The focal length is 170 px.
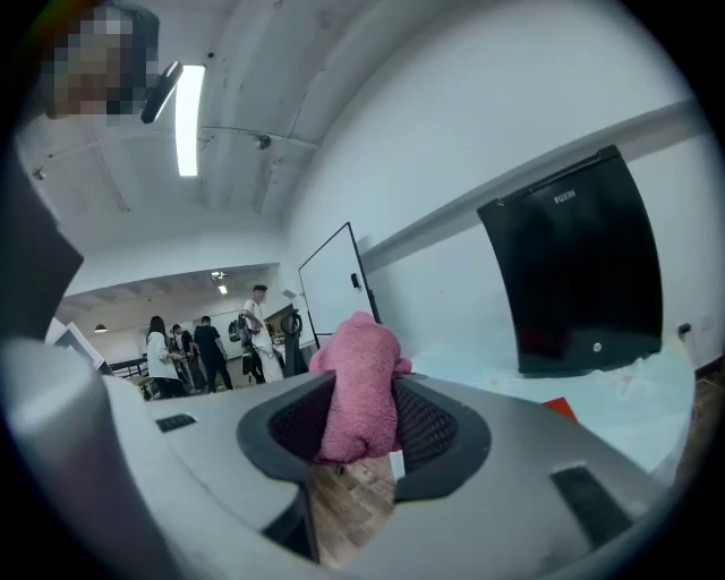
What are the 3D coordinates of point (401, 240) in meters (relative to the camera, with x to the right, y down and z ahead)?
(0.288, -0.353, 1.272)

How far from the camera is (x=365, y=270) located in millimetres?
1624

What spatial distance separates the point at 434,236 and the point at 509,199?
0.80m

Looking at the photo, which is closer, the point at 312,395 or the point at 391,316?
the point at 312,395

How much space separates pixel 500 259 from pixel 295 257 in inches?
104.73

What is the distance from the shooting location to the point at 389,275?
1.43 metres

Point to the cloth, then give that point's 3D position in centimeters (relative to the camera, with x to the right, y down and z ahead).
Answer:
(360, 390), at (-0.2, 5.8, 8.7)

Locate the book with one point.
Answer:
(561, 409)

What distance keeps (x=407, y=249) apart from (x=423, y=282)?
274 mm

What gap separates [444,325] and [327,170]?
186.5cm

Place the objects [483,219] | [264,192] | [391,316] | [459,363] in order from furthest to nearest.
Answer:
[264,192]
[391,316]
[459,363]
[483,219]

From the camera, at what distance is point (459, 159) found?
0.74 meters

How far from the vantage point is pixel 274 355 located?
6.839 ft

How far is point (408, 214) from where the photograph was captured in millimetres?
1053

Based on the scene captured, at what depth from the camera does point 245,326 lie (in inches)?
78.71

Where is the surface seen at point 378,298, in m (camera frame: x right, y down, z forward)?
(0.136, 0.109, 1.560)

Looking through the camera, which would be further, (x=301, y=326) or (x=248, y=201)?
(x=248, y=201)

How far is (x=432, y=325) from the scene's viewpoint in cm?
120.2

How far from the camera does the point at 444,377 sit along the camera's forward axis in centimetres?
51.6
